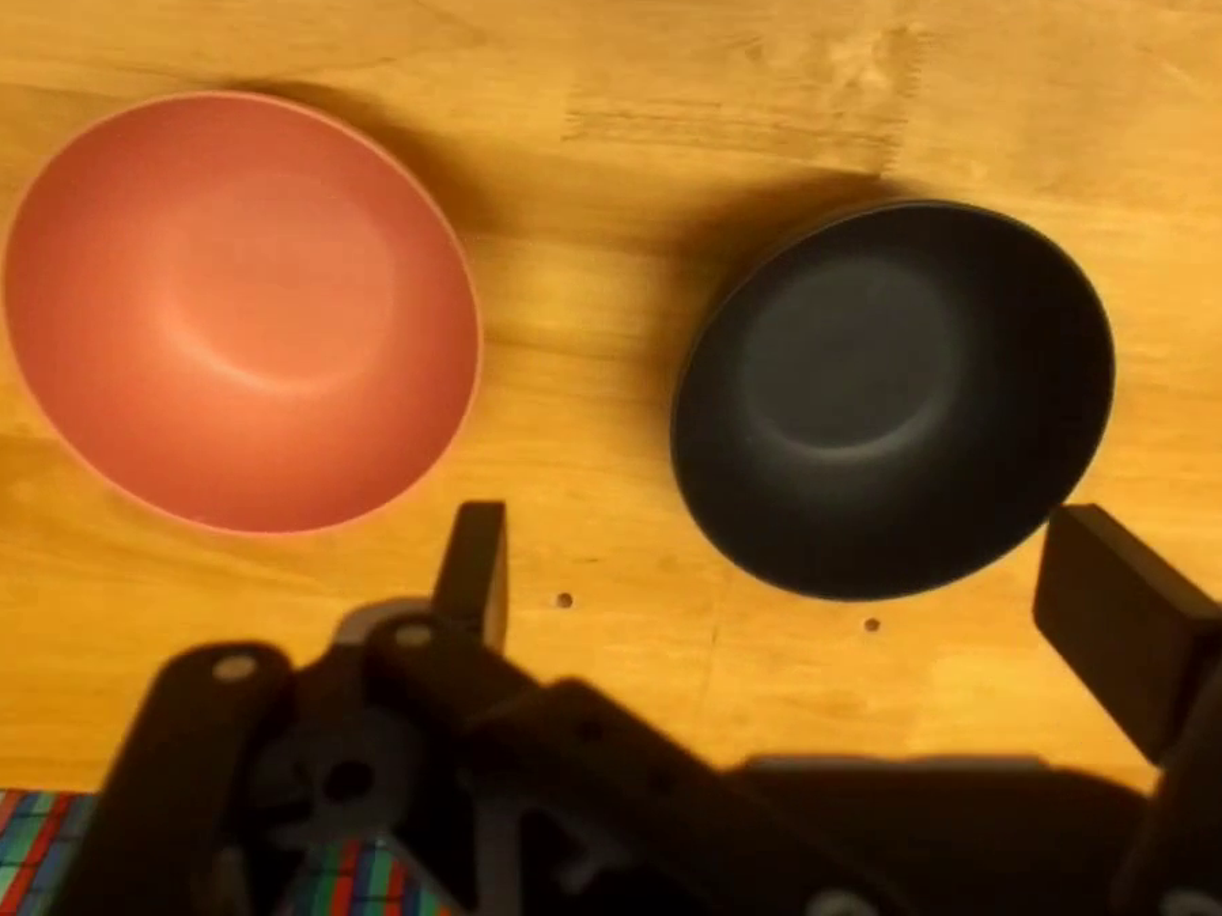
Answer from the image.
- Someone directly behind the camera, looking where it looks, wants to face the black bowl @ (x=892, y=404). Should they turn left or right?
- right
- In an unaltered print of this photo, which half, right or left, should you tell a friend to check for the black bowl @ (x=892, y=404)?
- right
